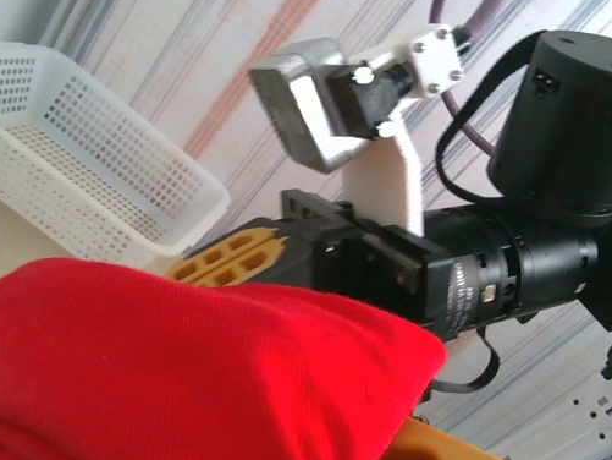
Estimate the distance that separates point (562, 130) and point (568, 328). Answer in centimetres. Answer: 67.2 cm.
which is nearer, point (517, 422) or point (457, 98) Answer: Point (457, 98).
So which is further, point (380, 324) or point (568, 328)? Answer: Point (568, 328).
Quick one: how much further out is point (254, 191) than point (593, 4)? Answer in centimetres. Answer: 15.7 cm.
the depth at point (562, 130)? Answer in centimetres. Answer: 17.4 cm.
